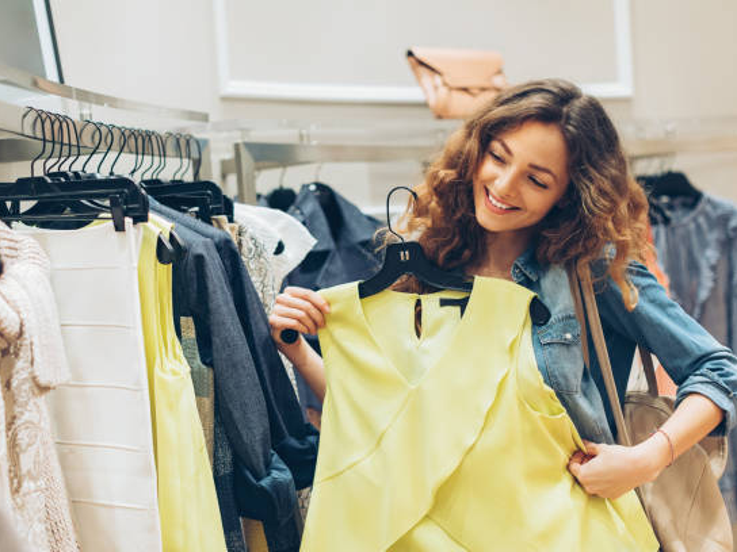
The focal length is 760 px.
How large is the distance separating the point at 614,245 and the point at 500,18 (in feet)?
5.61

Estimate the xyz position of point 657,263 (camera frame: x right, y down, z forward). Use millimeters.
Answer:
(826, -37, 2169)

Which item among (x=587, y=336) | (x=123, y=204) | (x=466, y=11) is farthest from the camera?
(x=466, y=11)

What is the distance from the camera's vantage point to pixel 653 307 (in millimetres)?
1243

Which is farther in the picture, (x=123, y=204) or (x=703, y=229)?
(x=703, y=229)

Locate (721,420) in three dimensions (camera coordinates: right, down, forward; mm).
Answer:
(563, 230, 1211)

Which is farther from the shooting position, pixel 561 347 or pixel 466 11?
pixel 466 11

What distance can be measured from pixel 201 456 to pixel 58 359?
0.24m

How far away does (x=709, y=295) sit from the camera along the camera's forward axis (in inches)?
87.7

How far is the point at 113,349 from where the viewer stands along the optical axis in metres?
1.02

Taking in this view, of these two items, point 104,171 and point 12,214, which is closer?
point 12,214

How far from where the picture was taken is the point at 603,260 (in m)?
1.27

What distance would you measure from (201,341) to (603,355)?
0.64 meters

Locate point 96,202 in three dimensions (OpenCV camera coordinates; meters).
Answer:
(-0.44, -0.12, 1.22)

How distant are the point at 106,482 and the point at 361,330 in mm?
429

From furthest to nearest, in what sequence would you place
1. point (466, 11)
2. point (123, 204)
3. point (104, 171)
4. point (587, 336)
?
1. point (466, 11)
2. point (104, 171)
3. point (587, 336)
4. point (123, 204)

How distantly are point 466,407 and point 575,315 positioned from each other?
0.25m

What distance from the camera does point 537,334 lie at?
3.89 ft

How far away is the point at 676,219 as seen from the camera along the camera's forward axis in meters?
2.31

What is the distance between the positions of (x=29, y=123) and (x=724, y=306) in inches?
76.0

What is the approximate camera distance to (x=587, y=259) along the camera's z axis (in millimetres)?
1246

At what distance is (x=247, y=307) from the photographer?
4.01ft

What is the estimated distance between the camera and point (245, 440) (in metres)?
1.14
